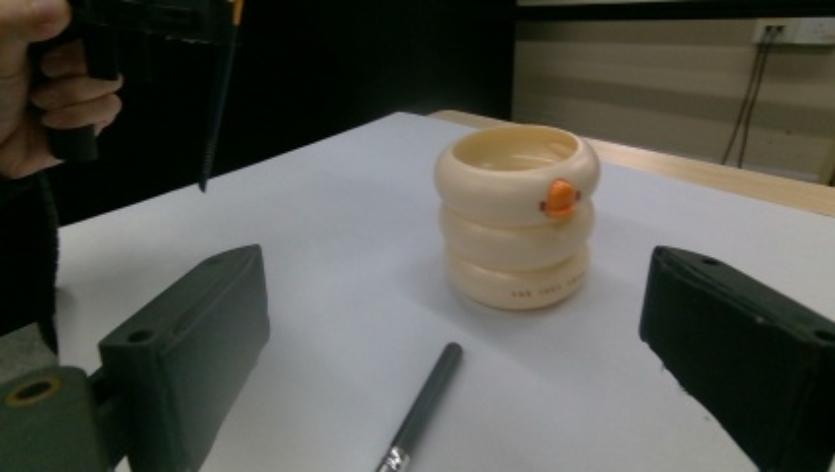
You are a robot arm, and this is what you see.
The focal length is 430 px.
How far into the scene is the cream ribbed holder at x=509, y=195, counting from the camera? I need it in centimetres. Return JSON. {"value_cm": 23.4}
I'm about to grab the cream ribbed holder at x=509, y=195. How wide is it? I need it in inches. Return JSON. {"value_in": 3.8}
